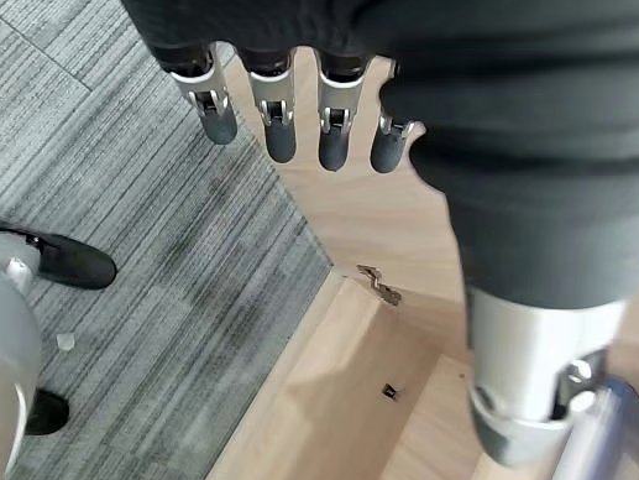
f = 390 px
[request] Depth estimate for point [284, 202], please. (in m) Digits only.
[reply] 0.732
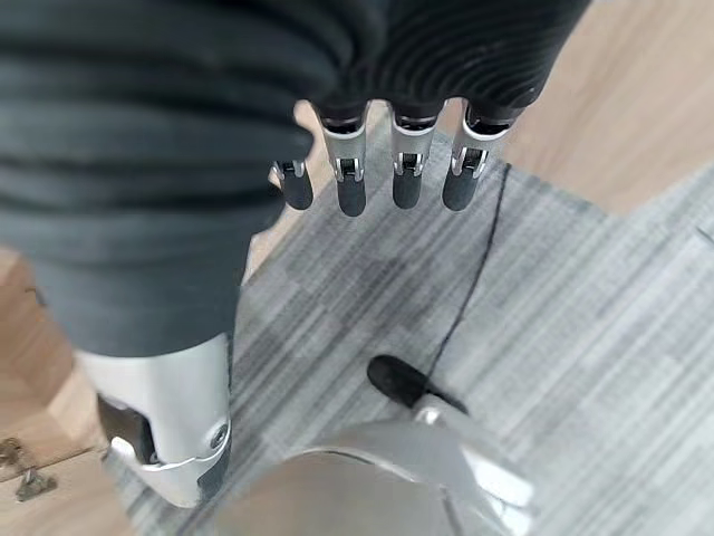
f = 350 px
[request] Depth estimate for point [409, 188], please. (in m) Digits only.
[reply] 0.179
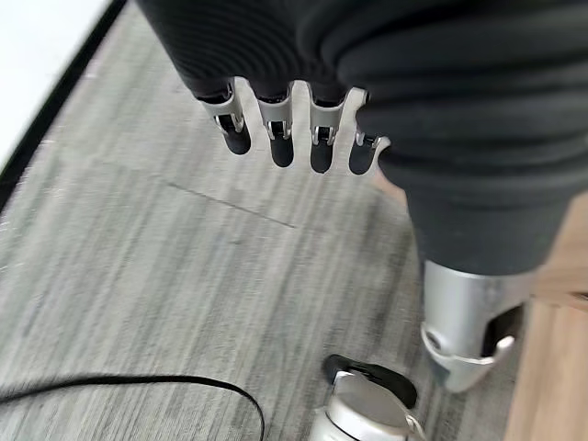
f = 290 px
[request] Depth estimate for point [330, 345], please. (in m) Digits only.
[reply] 0.560
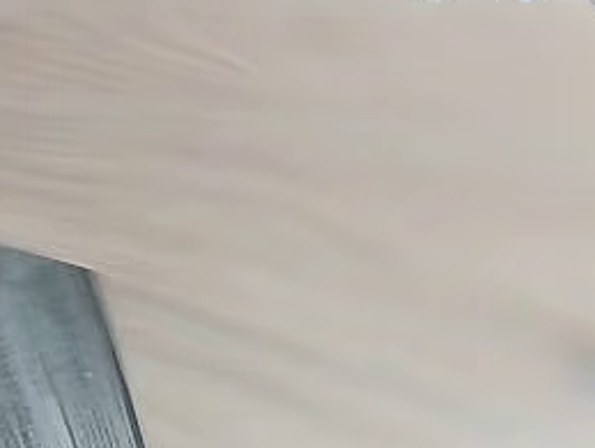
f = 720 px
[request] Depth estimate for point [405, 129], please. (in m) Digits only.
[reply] 0.452
